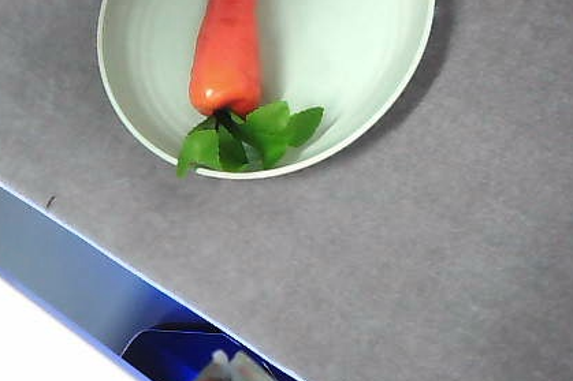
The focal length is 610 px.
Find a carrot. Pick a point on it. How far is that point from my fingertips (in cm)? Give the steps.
Where the fingertips would meet: pixel (230, 373), depth ≈ 13.4 cm
Carrot: pixel (224, 78), depth ≈ 34.0 cm
Forward = object depth - fingertip depth = 34.0 - 13.4 = 20.6 cm
Right of the fingertips ≈ -0.3 cm
Down from the fingertips ≈ -12.3 cm
Distance = √(forward² + right² + down²) = √(20.6² + (-0.3)² + (-12.3)²) = 24.0 cm
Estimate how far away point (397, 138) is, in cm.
35.0
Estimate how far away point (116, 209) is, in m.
0.390
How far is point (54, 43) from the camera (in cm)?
42.6
